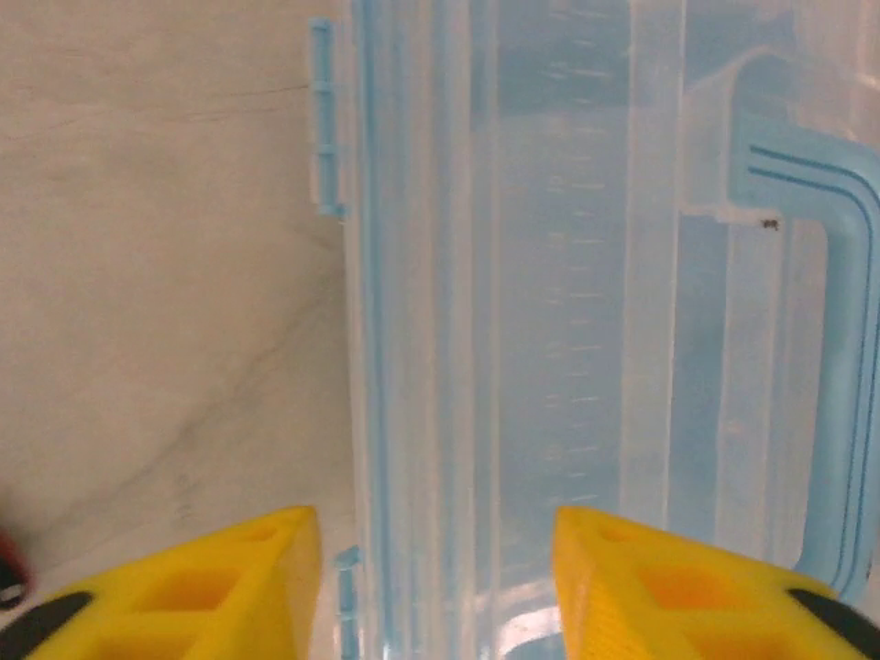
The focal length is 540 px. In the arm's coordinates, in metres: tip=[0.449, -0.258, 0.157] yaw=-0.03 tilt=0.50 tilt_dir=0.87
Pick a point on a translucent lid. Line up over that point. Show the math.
Translucent lid: pixel (612, 200)
Going straight down, the gripper lands at: (329, 400)
Gap right in the image ≈ 0.120 m
Gap up in the image ≈ 0.081 m
Image right, in the arm's axes = (cos(yaw), sin(yaw)) = (cos(-0.03), sin(-0.03)) = (1.000, -0.030)
Image up, in the arm's axes = (-sin(yaw), cos(yaw)) = (0.030, 1.000)
Move = gap right × image right + gap up × image up = 0.120 × (1.000, -0.030) + 0.081 × (0.030, 1.000) = (0.122, 0.077) m
New position = tip + move = (0.449, -0.258) + (0.122, 0.077) = (0.571, -0.181) m
Distance to move = √(0.122² + 0.077²) = 0.144 m
Lined up before moving (within 0.02 m)? 0.144 ≥ 0.02, so no
